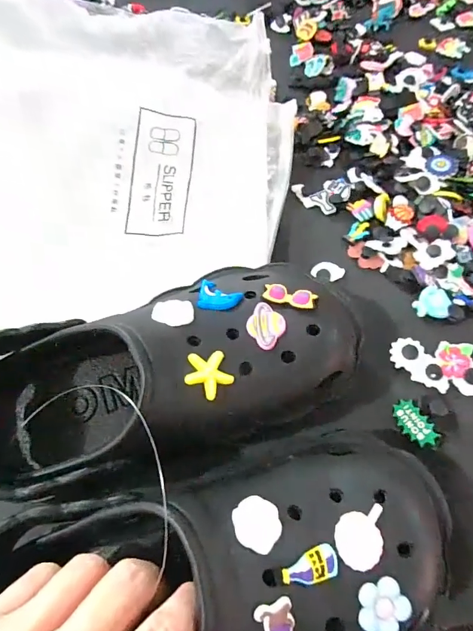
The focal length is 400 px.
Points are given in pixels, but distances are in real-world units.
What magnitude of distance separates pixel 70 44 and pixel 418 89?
1.134ft

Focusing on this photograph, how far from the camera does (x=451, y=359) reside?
0.945ft

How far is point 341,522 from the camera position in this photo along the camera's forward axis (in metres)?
0.190

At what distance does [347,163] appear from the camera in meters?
0.393

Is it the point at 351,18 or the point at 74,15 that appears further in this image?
the point at 351,18

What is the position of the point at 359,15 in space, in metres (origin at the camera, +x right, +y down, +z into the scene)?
(0.153, -0.375, 0.505)

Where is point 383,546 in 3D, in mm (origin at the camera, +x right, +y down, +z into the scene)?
(68, 106, 185)

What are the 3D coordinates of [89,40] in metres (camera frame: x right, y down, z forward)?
(-0.132, -0.248, 0.363)

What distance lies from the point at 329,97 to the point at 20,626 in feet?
1.601

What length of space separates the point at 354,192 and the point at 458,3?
0.354 meters

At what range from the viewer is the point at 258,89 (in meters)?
0.384

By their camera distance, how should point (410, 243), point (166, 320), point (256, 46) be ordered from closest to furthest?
point (166, 320)
point (410, 243)
point (256, 46)

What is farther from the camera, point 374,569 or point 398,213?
point 398,213

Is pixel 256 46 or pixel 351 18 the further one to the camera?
pixel 351 18

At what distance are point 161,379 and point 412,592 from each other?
150mm

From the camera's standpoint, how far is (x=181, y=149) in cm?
35.9

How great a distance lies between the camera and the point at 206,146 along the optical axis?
0.360 metres

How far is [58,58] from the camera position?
360 millimetres

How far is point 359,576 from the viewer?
7.10 inches

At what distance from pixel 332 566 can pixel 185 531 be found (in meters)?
0.069

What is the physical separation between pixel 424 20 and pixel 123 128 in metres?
0.414

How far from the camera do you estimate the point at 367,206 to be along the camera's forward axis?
1.169 feet

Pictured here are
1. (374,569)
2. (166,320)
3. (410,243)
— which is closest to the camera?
(374,569)
